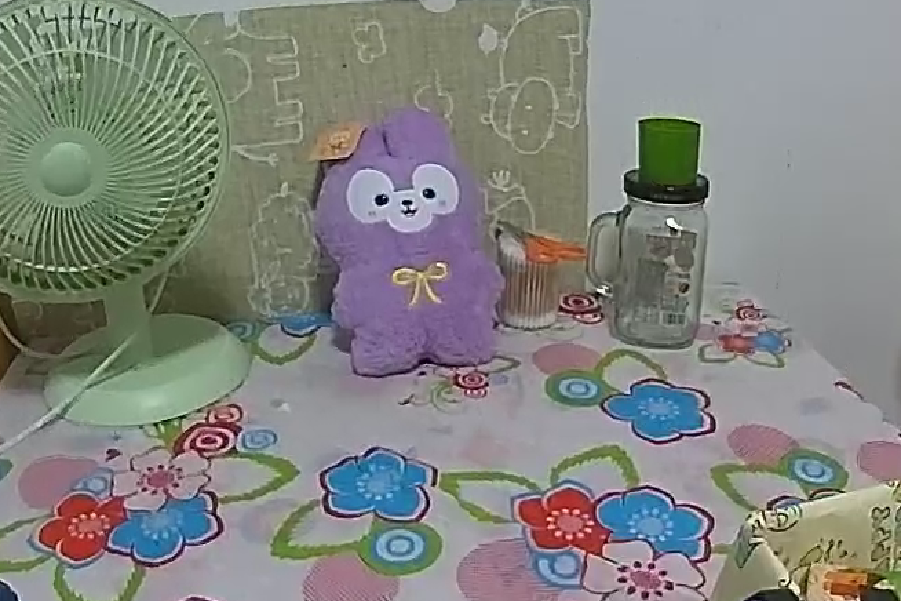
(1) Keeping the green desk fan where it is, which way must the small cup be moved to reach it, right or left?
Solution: Left
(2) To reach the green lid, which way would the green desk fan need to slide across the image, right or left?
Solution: Right
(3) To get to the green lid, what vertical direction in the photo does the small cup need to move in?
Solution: Up
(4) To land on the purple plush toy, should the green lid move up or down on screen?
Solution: Down
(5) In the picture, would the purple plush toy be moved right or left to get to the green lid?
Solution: Right
